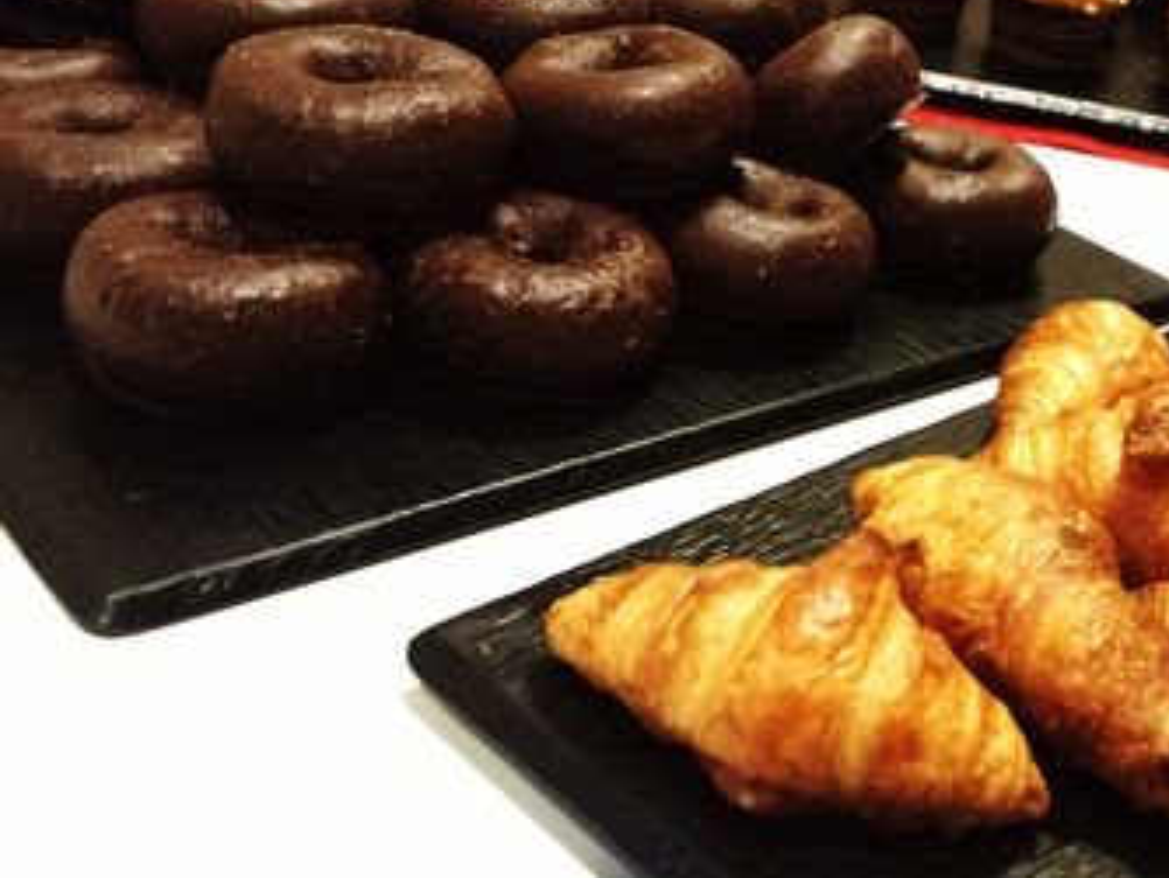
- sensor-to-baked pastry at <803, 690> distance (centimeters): 52
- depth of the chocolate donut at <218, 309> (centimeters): 61
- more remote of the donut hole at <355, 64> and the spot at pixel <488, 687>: donut hole at <355, 64>
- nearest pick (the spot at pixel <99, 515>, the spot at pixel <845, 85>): spot at pixel <99, 515>
